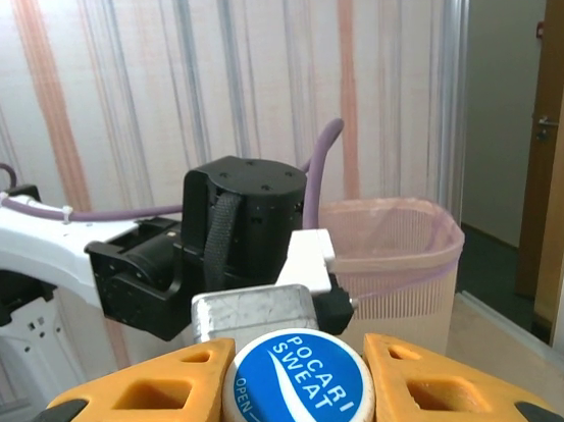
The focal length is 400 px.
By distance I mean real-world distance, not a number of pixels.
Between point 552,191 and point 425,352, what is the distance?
84.5 centimetres

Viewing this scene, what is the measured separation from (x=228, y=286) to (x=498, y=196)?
297.2 centimetres

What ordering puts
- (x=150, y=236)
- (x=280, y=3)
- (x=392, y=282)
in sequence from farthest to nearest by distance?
(x=280, y=3) > (x=392, y=282) > (x=150, y=236)

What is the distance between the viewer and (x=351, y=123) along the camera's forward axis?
0.82m

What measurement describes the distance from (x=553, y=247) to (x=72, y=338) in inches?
37.79

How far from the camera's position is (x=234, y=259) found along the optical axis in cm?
22.5

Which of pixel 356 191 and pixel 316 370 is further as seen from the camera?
pixel 356 191

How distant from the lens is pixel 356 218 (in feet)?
2.42

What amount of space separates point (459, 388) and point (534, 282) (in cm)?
246.4

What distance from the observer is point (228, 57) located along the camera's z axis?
0.71m

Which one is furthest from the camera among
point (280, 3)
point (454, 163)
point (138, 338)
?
point (454, 163)

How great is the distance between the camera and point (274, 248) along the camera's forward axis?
22.1 cm

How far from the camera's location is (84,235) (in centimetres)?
31.0

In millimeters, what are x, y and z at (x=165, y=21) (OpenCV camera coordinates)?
(-192, -313, 668)

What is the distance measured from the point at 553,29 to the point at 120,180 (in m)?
1.98

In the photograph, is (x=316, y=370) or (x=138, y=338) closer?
(x=316, y=370)

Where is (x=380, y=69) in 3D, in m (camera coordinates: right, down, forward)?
(0.201, -0.286, 0.804)

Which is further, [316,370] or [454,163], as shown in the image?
[454,163]

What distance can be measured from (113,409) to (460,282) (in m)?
2.65

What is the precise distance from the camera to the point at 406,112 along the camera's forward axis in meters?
0.85

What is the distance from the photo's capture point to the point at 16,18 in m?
0.61

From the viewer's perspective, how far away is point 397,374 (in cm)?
7.1

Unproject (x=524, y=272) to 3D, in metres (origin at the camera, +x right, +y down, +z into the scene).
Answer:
(1.347, 0.342, 2.163)
